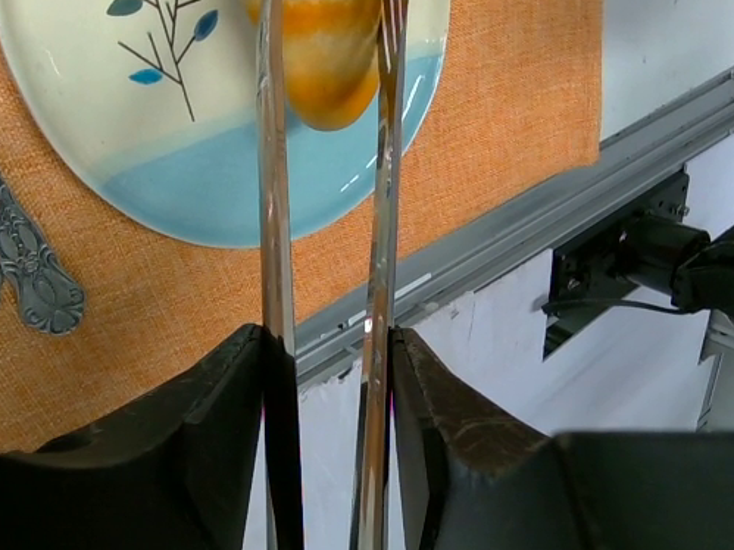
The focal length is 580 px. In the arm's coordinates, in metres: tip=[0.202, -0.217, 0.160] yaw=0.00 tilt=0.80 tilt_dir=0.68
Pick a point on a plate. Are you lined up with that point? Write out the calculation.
Plate: pixel (149, 118)
Where the gripper would land if lowered straight down: (146, 217)
Error right in the picture ≈ 0.008 m
Error up in the picture ≈ 0.040 m
Picture right, in the arm's axes = (cos(yaw), sin(yaw)) = (cos(0.00), sin(0.00)) = (1.000, 0.000)
Picture up, in the arm's axes = (-sin(yaw), cos(yaw)) = (0.000, 1.000)
Move = error right * picture right + error up * picture up = 0.008 * (1.000, 0.000) + 0.040 * (0.000, 1.000) = (0.008, 0.040) m
Target = tip + move = (0.202, -0.217) + (0.008, 0.040) = (0.210, -0.177) m
Length of the move = sqrt(0.008^2 + 0.040^2) = 0.041 m
Lined up (within 0.02 m)? 0.041 >= 0.02, so no
